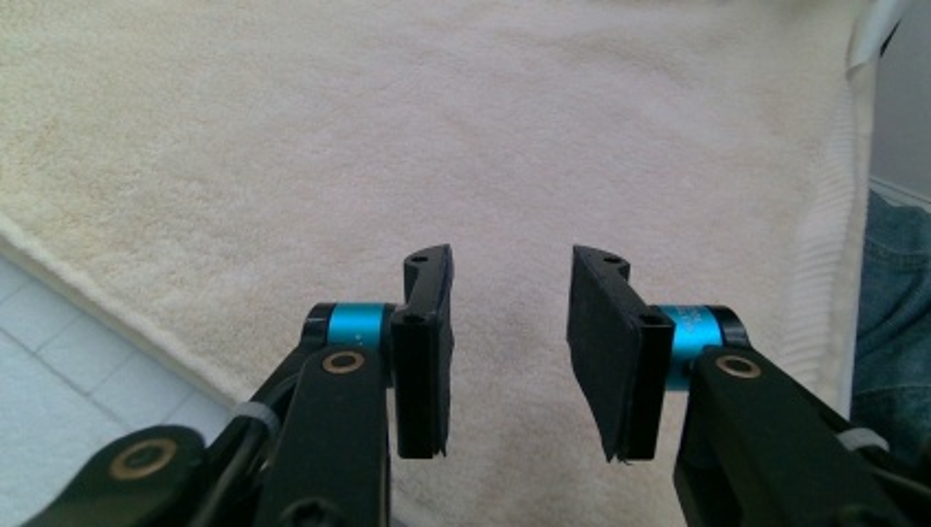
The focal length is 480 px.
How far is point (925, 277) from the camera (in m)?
0.27
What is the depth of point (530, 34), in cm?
25.6
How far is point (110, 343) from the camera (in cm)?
14.1
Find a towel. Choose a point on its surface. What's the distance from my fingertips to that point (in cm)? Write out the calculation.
Where the fingertips would meet: at (506, 295), depth ~ 11.4 cm
Towel: at (462, 132), depth ~ 20.6 cm
Ahead = object depth - fingertip depth = 20.6 - 11.4 = 9.2 cm
Right of the fingertips ~ -1.1 cm
Down from the fingertips ~ -6.4 cm
Straight-line distance = sqrt(ahead**2 + right**2 + down**2) = sqrt(9.2**2 + (-1.1)**2 + (-6.4)**2) = 11.3 cm
